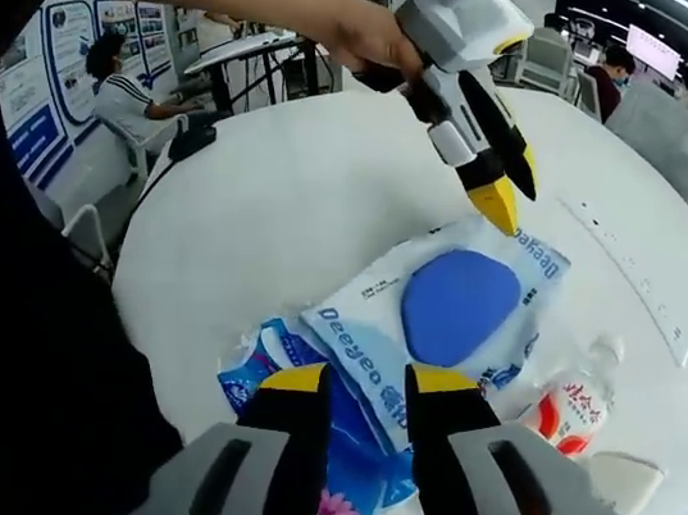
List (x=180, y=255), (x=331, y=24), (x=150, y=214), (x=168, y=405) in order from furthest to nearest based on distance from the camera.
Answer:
(x=150, y=214) → (x=180, y=255) → (x=168, y=405) → (x=331, y=24)

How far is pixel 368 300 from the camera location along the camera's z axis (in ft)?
0.63

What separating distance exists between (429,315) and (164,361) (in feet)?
0.73

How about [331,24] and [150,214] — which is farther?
[150,214]

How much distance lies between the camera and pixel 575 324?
0.17m

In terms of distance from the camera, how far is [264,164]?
349 mm

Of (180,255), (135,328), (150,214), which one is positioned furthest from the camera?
(150,214)

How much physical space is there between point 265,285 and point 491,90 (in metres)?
0.25

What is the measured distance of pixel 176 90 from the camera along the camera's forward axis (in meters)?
2.72

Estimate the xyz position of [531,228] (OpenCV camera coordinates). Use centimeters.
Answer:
(20.5, -3.0, 24.7)

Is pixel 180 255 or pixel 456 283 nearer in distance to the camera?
pixel 456 283

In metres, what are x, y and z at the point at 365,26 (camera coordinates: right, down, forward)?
(0.012, -0.155, 0.133)

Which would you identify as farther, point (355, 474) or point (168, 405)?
point (168, 405)

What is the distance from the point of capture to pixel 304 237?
0.26 meters

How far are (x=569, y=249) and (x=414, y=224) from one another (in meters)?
0.18

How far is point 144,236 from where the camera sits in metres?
0.28

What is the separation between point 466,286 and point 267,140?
1.196 ft

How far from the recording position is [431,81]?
5.15 inches

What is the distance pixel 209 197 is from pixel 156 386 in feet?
0.77

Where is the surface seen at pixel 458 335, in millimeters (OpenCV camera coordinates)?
(79, 55, 174)

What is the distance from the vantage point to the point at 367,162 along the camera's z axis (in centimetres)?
33.4

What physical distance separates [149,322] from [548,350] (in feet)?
1.18

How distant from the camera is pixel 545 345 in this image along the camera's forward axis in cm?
17.0
